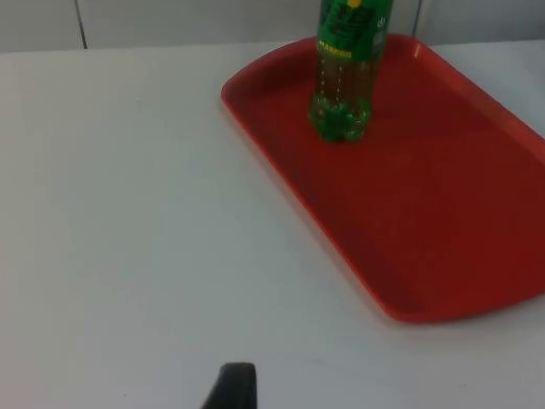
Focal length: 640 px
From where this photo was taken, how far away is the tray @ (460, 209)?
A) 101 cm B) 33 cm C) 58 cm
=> C
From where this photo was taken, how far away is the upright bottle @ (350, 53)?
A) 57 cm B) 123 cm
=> A
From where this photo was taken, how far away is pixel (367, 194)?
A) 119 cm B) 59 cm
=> B
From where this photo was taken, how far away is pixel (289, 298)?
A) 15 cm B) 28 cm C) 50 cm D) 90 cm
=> C
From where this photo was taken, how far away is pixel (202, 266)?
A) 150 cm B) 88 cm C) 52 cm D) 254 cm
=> C
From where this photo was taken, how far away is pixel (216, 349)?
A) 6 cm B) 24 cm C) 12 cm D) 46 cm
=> D
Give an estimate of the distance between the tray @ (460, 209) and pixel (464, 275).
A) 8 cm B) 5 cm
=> A
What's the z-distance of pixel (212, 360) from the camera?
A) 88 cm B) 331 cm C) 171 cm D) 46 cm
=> D
